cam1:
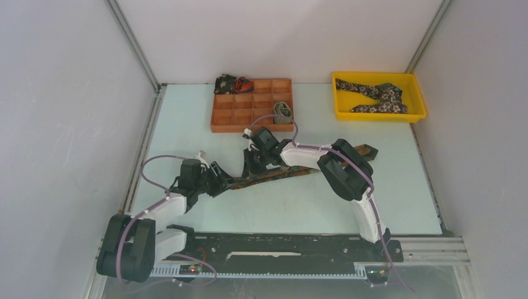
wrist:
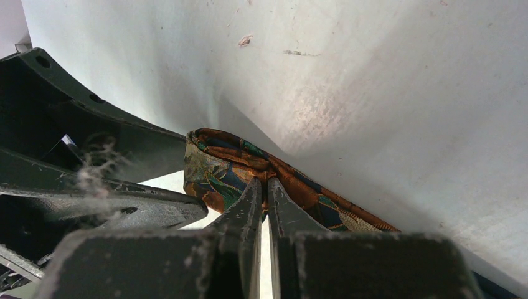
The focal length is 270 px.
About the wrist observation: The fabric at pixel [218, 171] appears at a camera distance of 15 cm.
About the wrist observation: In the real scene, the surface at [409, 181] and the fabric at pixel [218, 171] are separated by 10 cm, point to point.
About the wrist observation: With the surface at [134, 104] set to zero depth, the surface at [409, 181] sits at -13 cm.
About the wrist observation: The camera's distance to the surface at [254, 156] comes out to 16 cm.
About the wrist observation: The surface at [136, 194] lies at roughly 14 cm from the camera.
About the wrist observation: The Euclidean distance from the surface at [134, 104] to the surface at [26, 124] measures 10 cm.
